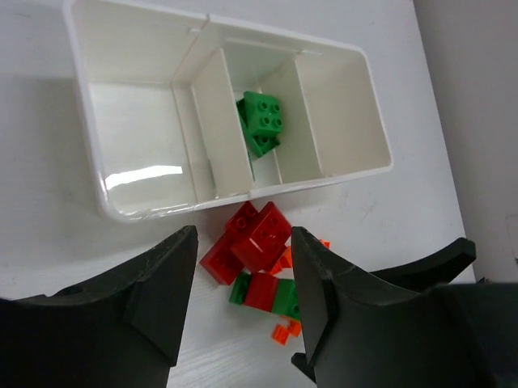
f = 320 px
Q1. How far off is the green brick located at (263, 120) from whoever took this picture (meters)?
A1. 0.317

Q2. Gripper fingertips — closer to the green lego located at (286, 299) or the white three-compartment tray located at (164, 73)?
A2. green lego

Q3. Determine the left-right offset of the green brick located at (263, 120) from the fingertips. Answer in meters.
A3. right: 0.009

